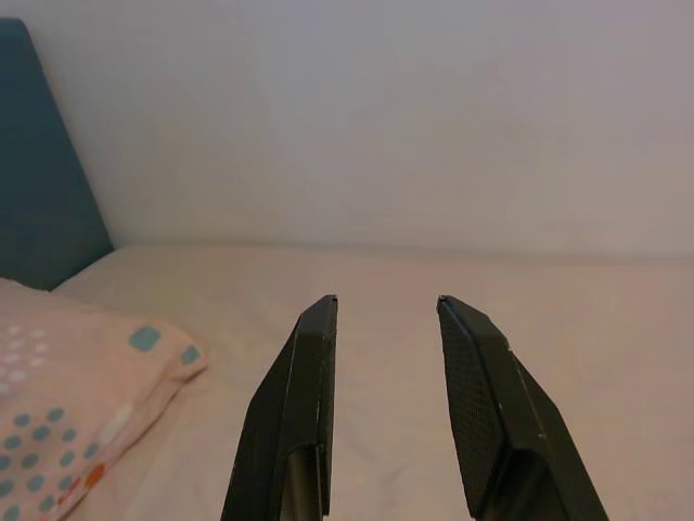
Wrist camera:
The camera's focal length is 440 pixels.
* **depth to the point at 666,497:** 42.4 cm
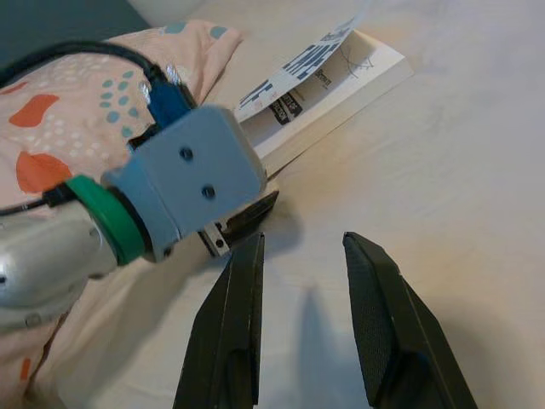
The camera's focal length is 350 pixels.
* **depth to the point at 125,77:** 44.2 cm
